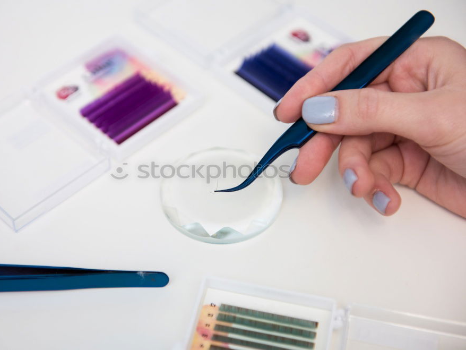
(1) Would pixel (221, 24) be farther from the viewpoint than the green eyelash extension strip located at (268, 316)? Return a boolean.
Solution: true
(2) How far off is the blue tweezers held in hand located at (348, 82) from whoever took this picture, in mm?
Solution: 329 mm
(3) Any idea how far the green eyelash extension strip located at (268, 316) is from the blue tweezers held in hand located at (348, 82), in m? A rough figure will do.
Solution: 0.10 m
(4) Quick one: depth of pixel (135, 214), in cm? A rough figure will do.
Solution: 34 cm
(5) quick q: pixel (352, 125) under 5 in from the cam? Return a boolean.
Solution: false
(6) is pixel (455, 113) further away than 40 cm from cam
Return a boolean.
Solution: false
